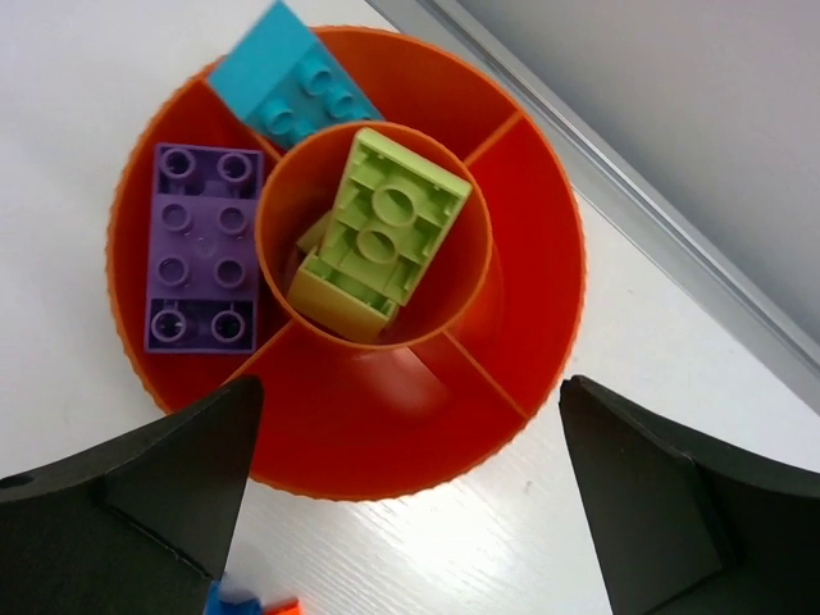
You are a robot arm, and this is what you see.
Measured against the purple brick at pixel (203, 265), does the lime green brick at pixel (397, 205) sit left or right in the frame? right
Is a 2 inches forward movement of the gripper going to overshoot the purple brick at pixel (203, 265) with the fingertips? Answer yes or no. Yes.
